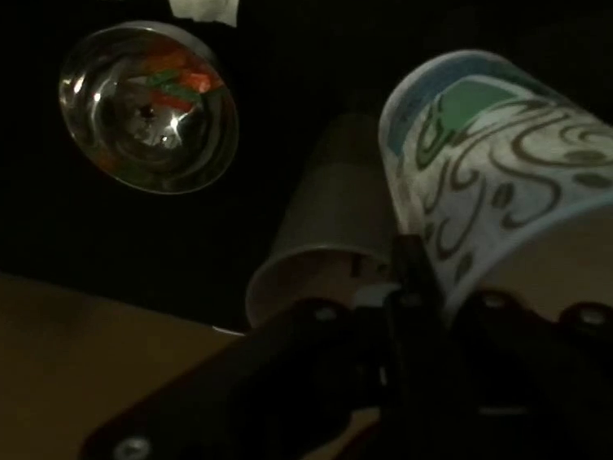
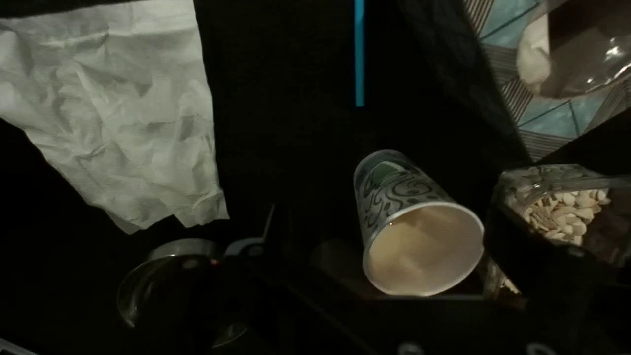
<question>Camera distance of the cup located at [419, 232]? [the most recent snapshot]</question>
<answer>I'd estimate 29.2 cm.</answer>
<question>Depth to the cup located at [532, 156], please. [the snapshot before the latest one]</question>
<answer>Around 13.6 cm.</answer>
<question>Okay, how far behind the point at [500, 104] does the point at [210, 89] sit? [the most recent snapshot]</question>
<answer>Looks like 9.8 cm.</answer>
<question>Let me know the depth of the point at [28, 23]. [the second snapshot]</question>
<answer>25.4 cm or so.</answer>
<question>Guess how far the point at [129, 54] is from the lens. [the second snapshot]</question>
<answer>It's about 26.9 cm away.</answer>
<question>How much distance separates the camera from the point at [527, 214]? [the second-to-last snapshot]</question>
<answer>12.4 cm, roughly.</answer>
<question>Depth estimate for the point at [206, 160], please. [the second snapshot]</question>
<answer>It's 30.7 cm away.</answer>
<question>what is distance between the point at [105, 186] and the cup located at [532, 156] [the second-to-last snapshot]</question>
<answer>About 44.0 cm.</answer>
